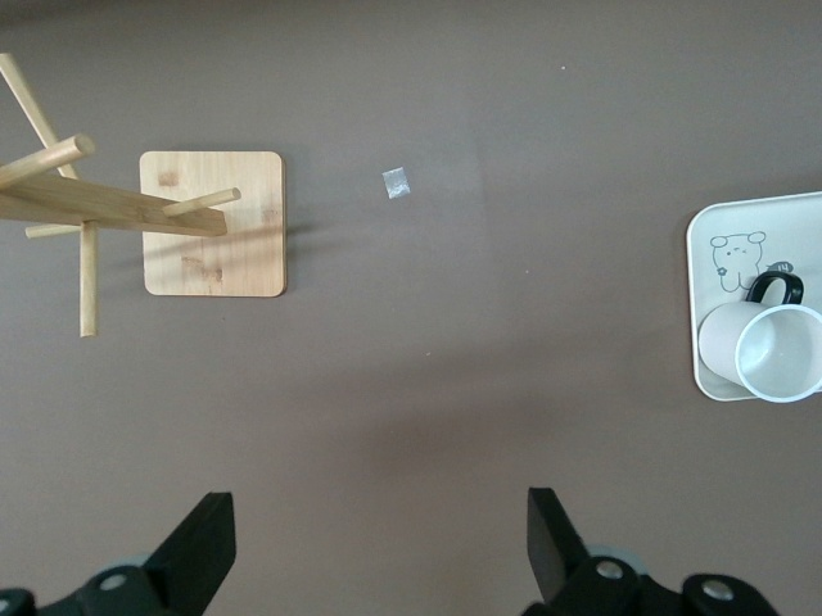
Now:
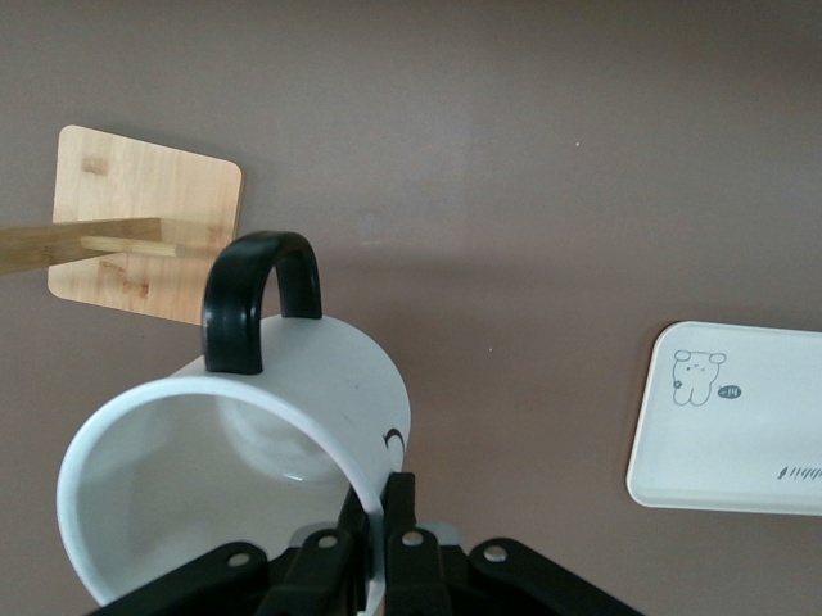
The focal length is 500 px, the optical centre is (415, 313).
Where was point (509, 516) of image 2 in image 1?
[583, 435]
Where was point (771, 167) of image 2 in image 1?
[758, 43]
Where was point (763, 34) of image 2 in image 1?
out of view
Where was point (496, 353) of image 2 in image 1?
[533, 273]
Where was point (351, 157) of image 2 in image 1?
[368, 126]
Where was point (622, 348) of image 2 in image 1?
[655, 246]
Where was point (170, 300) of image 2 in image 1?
[241, 279]
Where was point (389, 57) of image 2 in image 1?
[384, 36]
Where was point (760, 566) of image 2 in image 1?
out of view
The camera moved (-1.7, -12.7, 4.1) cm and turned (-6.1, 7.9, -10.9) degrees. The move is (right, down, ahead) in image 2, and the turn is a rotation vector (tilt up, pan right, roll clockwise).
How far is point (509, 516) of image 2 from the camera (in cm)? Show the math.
Same point in image 1: (583, 435)
Lens distortion: small
With the camera's turn undone = (583, 435) rotated by (6.1, -7.9, 10.9) degrees = (487, 398)
Parallax in y = 398 − 516 = -118 px
Pixels from centre = 398 − 313 = 85 px
Depth = (focal length × move down − pixels from centre × move ahead) / parallax = (500 × (-12.7) − 85 × 4.1) / (-118) = (-6350 − 348.5) / (-118) = -6698.5 / (-118) = 56.8 cm
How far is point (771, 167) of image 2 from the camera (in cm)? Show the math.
Same point in image 1: (758, 43)
Lens distortion: small
With the camera's turn undone = (758, 43) rotated by (6.1, -7.9, 10.9) degrees = (727, 61)
Parallax in y = 61 − 167 = -106 px
Pixels from centre = 61 − 313 = -252 px
Depth = (focal length × move down − pixels from centre × move ahead) / parallax = (500 × (-12.7) − (-252) × 4.1) / (-106) = (-6350 − (-1033.2)) / (-106) = -5316.8 / (-106) = 50.2 cm
